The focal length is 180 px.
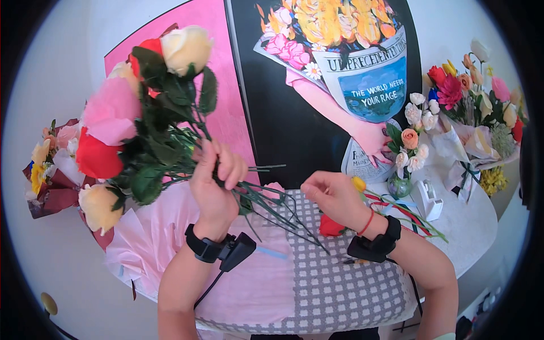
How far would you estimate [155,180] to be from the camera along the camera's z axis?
0.15 meters

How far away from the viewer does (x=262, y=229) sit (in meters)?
0.38

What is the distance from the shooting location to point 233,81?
1.158 ft

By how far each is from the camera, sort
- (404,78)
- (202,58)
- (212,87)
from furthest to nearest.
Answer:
(404,78)
(212,87)
(202,58)

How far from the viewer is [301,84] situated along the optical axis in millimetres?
342

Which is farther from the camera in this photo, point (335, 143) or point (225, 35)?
point (335, 143)

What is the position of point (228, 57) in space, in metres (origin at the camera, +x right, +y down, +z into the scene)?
(-0.088, -0.242, 0.327)

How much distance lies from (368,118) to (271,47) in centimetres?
27.2

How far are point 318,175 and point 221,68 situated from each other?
30.9 cm

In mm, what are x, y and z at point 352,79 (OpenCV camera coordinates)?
(184, -191, 316)

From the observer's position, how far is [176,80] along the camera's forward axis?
0.496 ft

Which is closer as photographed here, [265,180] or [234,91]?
[234,91]

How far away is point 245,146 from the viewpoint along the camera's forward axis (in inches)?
16.81

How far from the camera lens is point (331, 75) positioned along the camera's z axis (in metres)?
0.32

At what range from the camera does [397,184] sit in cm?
36.4

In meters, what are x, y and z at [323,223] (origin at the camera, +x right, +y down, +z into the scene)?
(0.106, 0.111, 0.312)

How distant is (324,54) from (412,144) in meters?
0.27

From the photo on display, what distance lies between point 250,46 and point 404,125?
406 millimetres

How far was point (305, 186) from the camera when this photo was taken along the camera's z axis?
26.9 cm

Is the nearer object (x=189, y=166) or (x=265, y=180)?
(x=189, y=166)

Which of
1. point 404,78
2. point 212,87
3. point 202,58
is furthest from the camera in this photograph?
point 404,78

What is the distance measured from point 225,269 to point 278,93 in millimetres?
359

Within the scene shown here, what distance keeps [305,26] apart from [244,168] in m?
0.32
